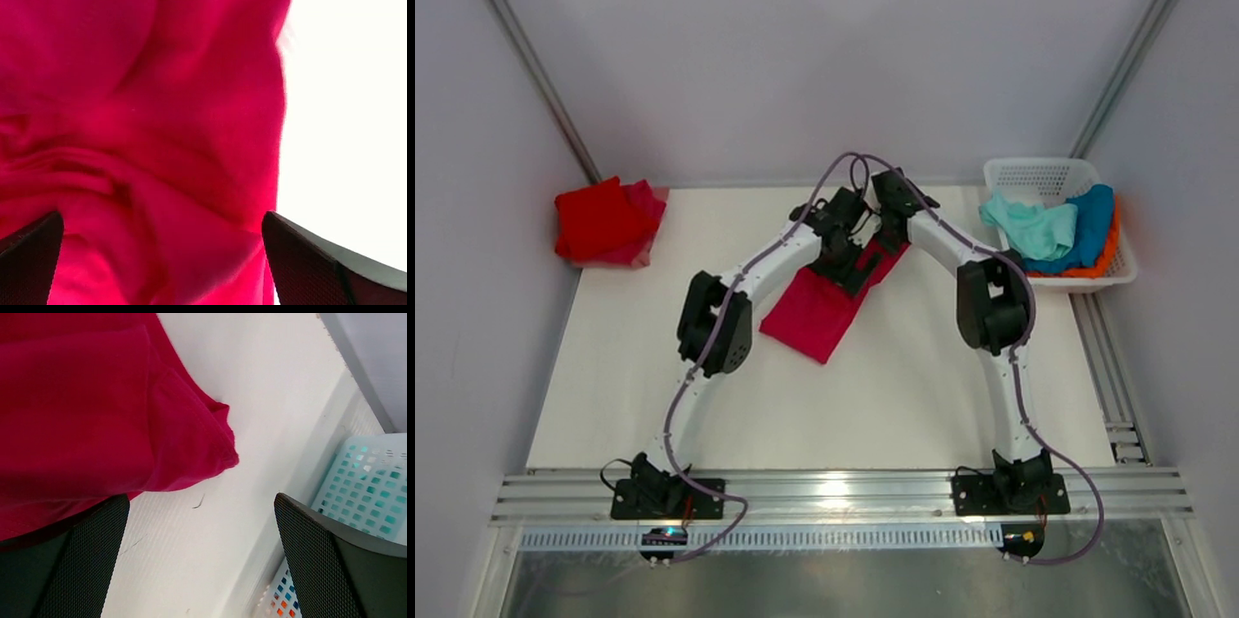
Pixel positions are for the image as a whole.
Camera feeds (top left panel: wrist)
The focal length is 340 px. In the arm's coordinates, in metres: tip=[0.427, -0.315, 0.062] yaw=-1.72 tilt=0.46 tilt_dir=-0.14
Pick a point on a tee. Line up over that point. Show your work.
Tee: pixel (125, 142)
Going straight down, the gripper lands at: (161, 219)
Gap right in the picture ~ -0.016 m
Gap up in the picture ~ 0.031 m
Picture right, in the arm's axes = (cos(yaw), sin(yaw)) = (cos(-1.72), sin(-1.72)) = (-0.149, -0.989)
Picture up, in the arm's axes = (-sin(yaw), cos(yaw)) = (0.989, -0.149)
Move = gap right * picture right + gap up * picture up = -0.016 * (-0.149, -0.989) + 0.031 * (0.989, -0.149) = (0.033, 0.011) m
Goal = tip + move = (0.427, -0.315) + (0.033, 0.011) = (0.460, -0.304) m
Length of the move = sqrt(0.033**2 + 0.011**2) = 0.035 m
Lined up before the move (within 0.02 m)? 0.035 >= 0.02, so no
